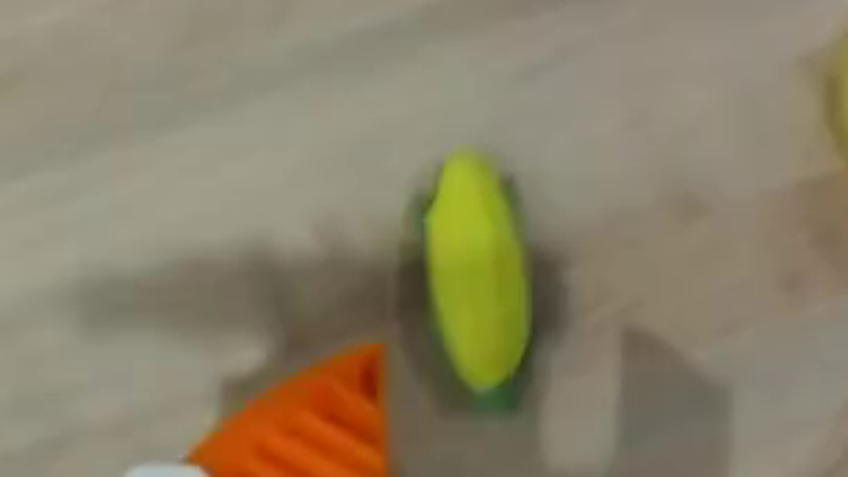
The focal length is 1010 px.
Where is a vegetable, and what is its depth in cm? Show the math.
Position in the image: (478, 273)
Opposite edges: (422, 280), (530, 280)
Size in pixels = 530 - 422 = 108 px
Actual size ~ 3.8 cm
Depth = focal length * actual size / size in pixels = 1010 * 3.8 / 108 = 35.5 cm
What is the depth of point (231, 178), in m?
0.379
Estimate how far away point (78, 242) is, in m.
0.372
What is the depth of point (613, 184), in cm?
39.1
